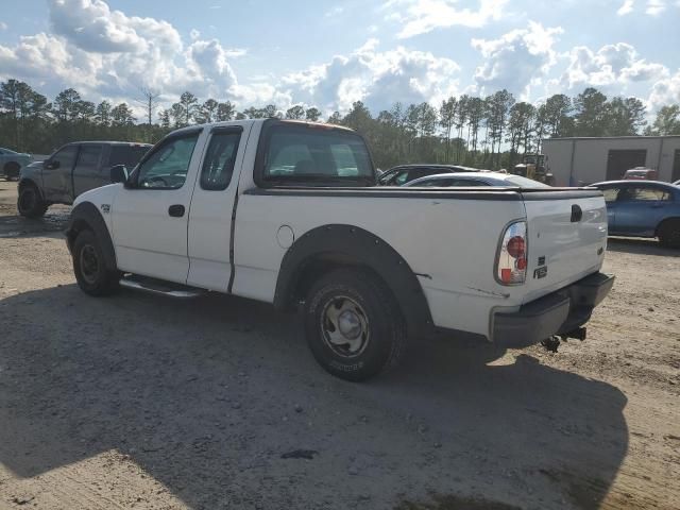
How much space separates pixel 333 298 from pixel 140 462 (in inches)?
66.8

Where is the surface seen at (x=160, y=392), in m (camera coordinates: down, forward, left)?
(1.00, 3.95, 1.30)

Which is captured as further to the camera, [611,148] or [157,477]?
[611,148]

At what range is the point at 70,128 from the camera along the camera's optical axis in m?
73.9

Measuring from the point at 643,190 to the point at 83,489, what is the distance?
1229 centimetres

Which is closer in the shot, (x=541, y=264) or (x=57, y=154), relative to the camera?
(x=541, y=264)

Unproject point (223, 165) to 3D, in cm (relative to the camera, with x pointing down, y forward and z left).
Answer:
(-81, 493, 105)

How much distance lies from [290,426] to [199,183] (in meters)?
2.56

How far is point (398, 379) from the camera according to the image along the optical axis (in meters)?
4.23

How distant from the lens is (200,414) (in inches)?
142

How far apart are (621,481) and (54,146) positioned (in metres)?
80.3

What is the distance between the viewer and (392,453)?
10.5ft

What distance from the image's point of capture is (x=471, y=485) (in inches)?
114

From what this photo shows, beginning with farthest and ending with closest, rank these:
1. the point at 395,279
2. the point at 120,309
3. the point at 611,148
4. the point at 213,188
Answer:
1. the point at 611,148
2. the point at 120,309
3. the point at 213,188
4. the point at 395,279

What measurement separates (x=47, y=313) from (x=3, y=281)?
79.3 inches

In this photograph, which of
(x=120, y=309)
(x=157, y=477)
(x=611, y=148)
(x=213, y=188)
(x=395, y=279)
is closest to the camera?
(x=157, y=477)

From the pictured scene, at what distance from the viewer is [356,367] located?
13.2 ft

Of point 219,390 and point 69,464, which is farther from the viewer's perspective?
point 219,390

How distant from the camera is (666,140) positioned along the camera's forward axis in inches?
1339

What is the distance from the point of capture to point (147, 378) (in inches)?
165

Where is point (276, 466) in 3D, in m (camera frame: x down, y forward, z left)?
(1.18, 3.03, 0.35)

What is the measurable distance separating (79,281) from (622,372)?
5.85 m

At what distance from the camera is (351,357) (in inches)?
160
